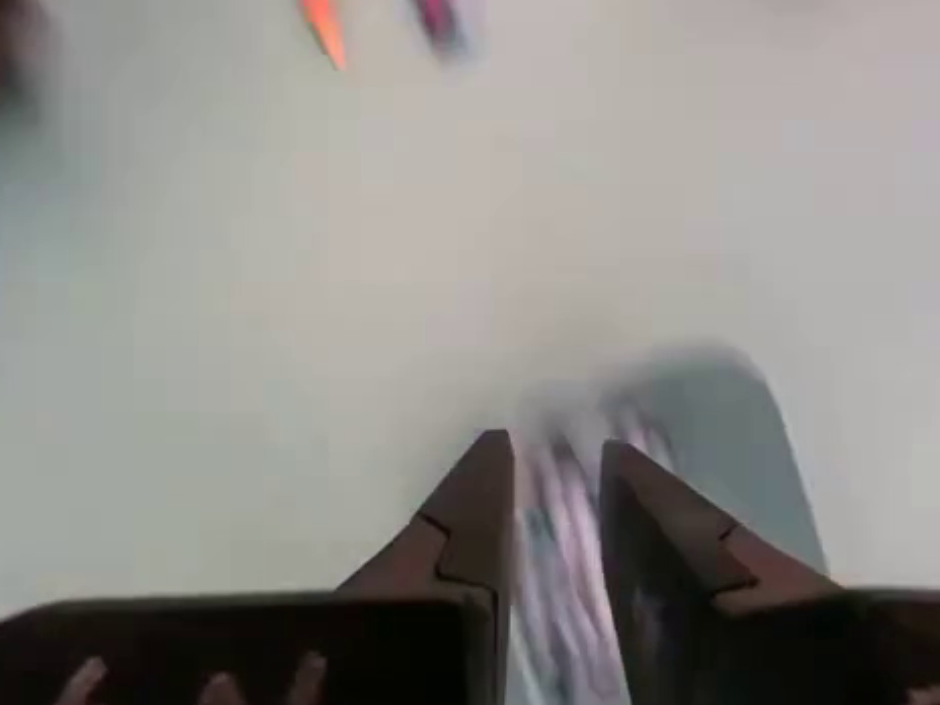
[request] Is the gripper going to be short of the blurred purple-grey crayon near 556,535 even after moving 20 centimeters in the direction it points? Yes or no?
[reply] no
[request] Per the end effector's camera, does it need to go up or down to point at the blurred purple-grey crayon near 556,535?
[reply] down
